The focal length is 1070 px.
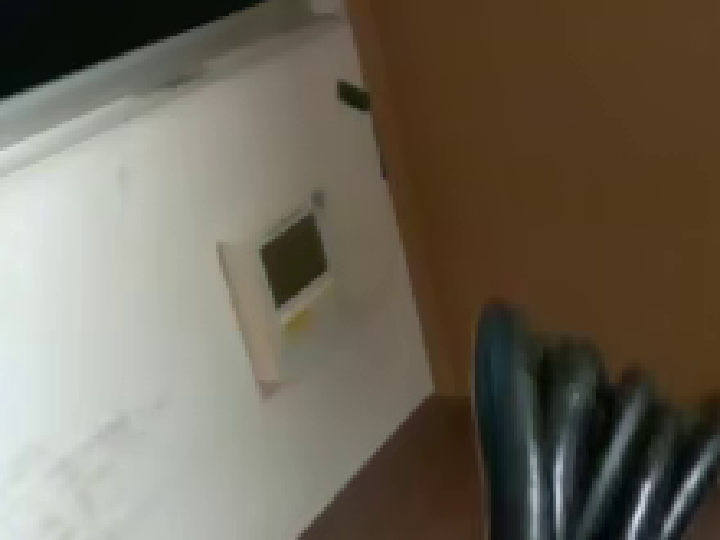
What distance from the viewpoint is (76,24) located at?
111.1 cm

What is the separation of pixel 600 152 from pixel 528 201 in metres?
0.086

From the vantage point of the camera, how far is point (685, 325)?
91.4 cm

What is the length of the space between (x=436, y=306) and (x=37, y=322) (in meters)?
0.454

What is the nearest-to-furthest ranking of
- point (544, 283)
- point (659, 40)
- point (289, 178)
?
point (659, 40) → point (289, 178) → point (544, 283)

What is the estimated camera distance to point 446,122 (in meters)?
0.968

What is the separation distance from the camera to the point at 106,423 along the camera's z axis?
0.728 meters

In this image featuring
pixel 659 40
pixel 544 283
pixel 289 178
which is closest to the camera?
pixel 659 40

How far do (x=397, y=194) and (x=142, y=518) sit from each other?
0.410 m

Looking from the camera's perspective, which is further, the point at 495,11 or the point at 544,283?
the point at 544,283

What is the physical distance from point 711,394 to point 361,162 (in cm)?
37.6

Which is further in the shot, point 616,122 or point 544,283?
point 544,283

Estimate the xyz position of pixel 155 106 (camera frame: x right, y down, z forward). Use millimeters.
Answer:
(-134, -109, 776)

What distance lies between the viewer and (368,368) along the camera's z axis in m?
0.987

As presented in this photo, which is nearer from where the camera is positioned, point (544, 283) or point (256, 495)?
point (256, 495)

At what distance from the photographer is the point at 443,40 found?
3.069ft

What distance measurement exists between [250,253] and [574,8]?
0.321 m

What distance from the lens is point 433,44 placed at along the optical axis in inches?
37.12

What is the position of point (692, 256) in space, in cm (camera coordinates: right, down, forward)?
(28.5, -1.3, 88.5)

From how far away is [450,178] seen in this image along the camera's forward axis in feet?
3.246

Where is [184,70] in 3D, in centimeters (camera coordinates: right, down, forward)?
(-12.3, -14.4, 83.9)

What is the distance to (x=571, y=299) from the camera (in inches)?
38.15

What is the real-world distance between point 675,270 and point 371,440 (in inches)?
12.59
